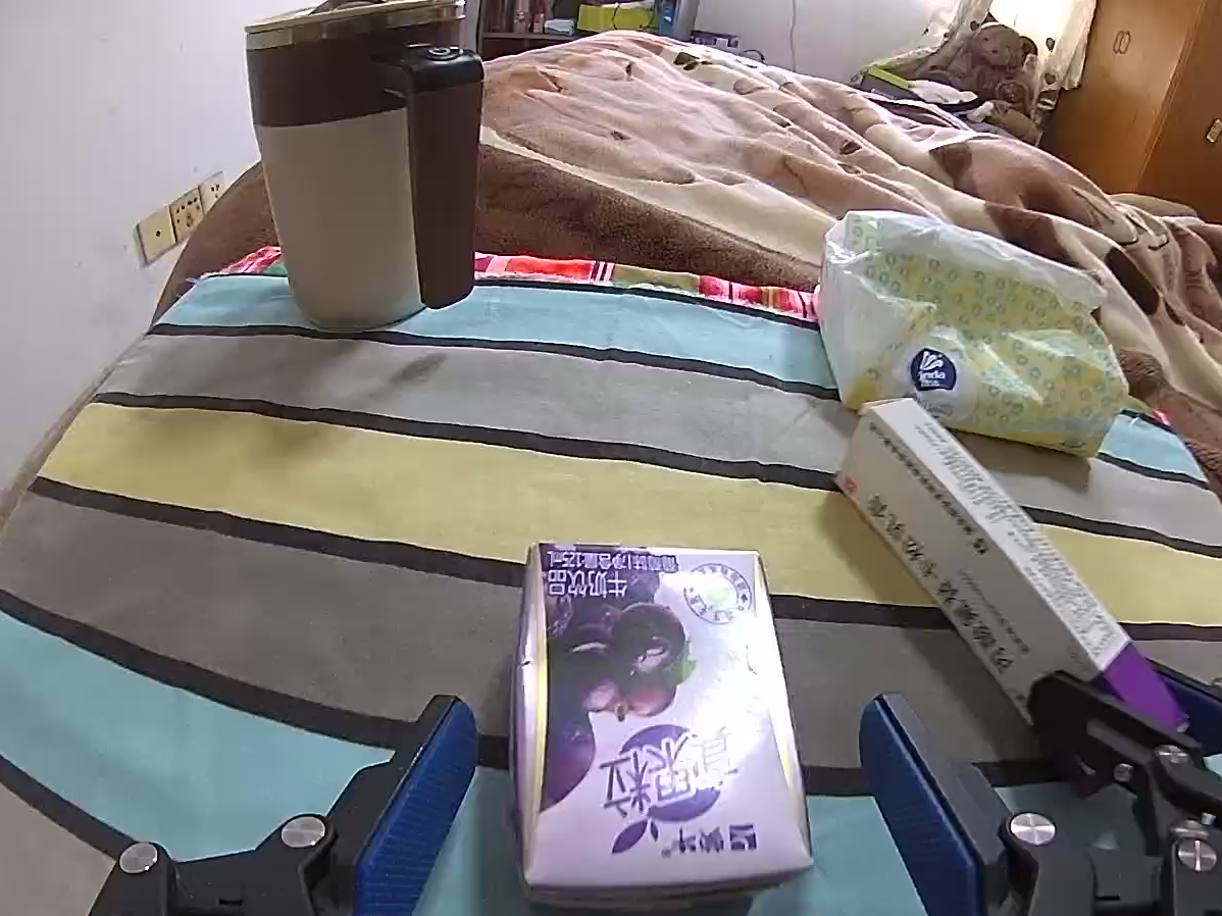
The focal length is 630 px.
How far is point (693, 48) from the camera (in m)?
1.080
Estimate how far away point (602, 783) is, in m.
0.097
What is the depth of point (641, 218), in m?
0.384
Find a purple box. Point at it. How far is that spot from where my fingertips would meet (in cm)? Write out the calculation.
Where the fingertips would meet: pixel (672, 699), depth ~ 13.1 cm
Purple box: pixel (654, 757), depth ~ 10.1 cm
Ahead = object depth - fingertip depth = 10.1 - 13.1 = -3.0 cm
Right of the fingertips ~ -0.3 cm
Down from the fingertips ~ 0.3 cm
Straight-line distance = sqrt(ahead**2 + right**2 + down**2) = sqrt((-3.0)**2 + (-0.3)**2 + 0.3**2) = 3.0 cm
